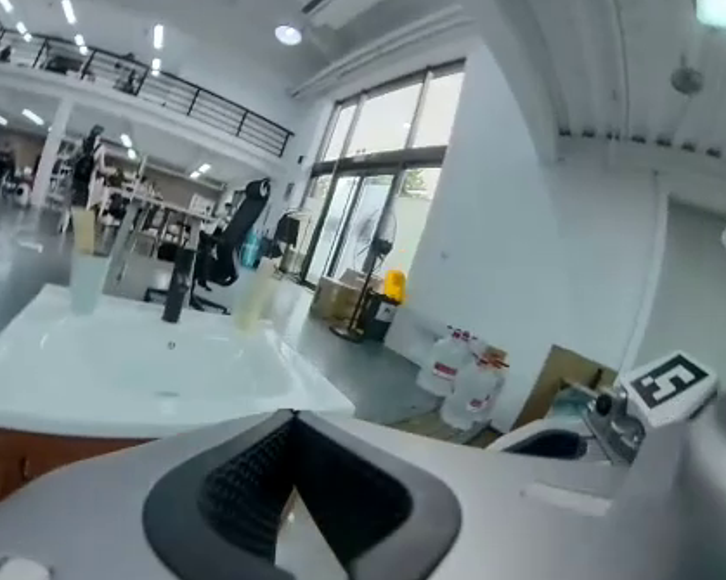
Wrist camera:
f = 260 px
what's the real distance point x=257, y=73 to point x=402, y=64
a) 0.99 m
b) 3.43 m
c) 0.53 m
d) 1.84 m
b

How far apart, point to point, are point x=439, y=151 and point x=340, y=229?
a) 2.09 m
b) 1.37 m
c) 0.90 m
a

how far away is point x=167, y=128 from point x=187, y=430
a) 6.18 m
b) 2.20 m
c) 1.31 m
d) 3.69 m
a

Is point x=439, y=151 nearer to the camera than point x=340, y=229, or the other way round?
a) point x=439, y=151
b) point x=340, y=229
a

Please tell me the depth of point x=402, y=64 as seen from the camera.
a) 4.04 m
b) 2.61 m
a

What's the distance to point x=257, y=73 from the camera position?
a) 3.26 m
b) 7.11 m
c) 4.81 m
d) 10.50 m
c

